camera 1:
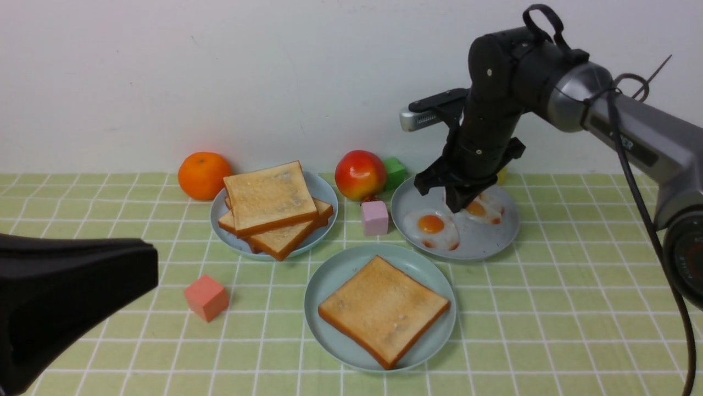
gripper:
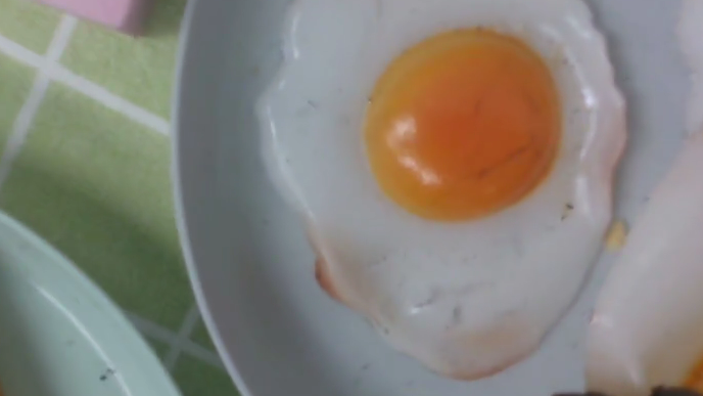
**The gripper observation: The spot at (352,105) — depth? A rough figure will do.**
Approx. 19 centimetres.

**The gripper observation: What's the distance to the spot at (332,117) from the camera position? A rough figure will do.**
Approx. 19 centimetres.

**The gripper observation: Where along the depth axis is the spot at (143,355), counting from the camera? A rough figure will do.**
Approx. 18 centimetres.

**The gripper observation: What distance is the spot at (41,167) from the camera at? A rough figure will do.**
Approx. 19 centimetres.

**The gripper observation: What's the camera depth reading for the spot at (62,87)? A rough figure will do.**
Approx. 18 centimetres.

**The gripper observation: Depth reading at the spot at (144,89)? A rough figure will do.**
Approx. 19 centimetres.

